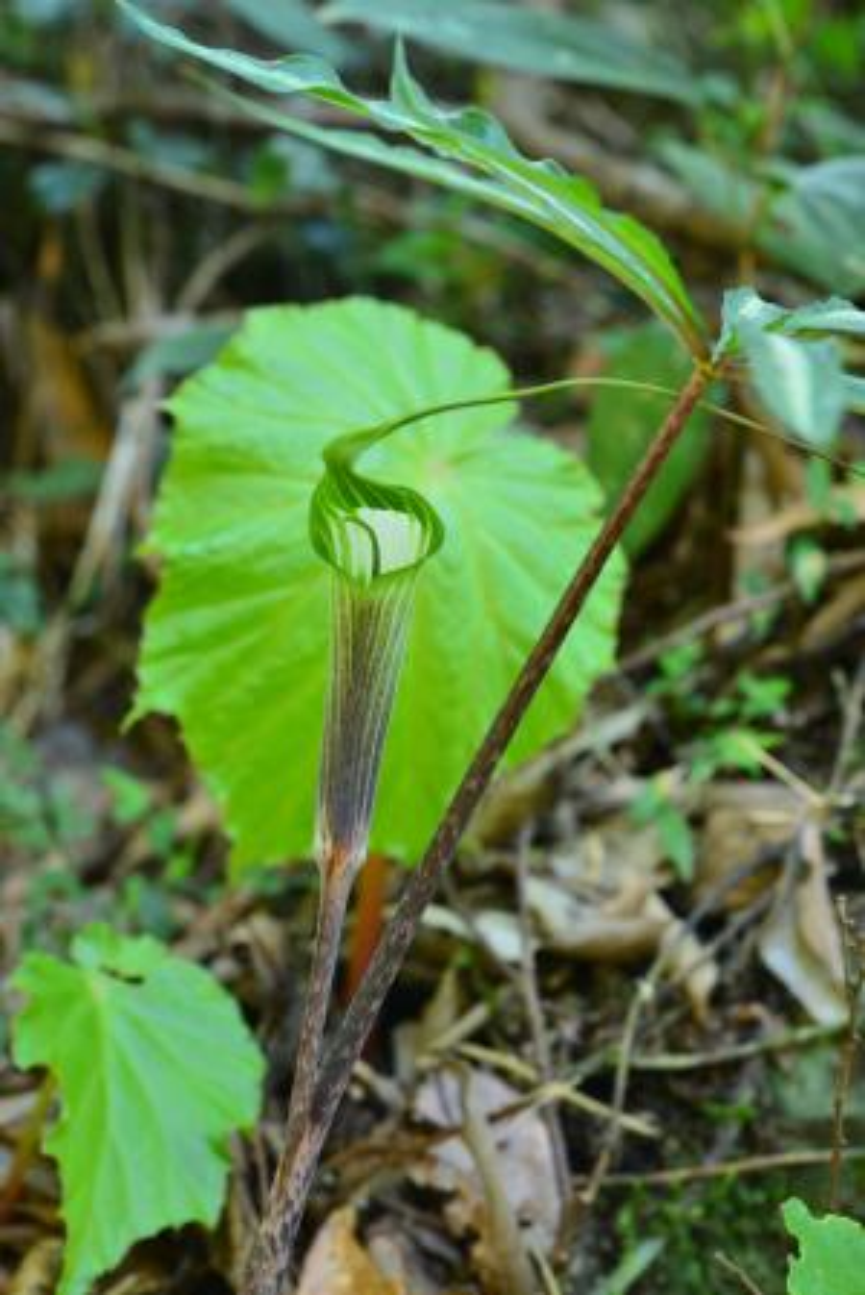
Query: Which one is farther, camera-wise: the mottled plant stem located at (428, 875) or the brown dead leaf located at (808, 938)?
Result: The brown dead leaf.
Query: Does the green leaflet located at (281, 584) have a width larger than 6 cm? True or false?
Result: True.
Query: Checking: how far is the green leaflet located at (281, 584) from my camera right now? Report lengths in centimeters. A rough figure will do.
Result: Approximately 66 cm.
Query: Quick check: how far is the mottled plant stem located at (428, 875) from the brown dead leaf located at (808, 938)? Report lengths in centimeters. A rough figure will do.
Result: Approximately 22 cm.
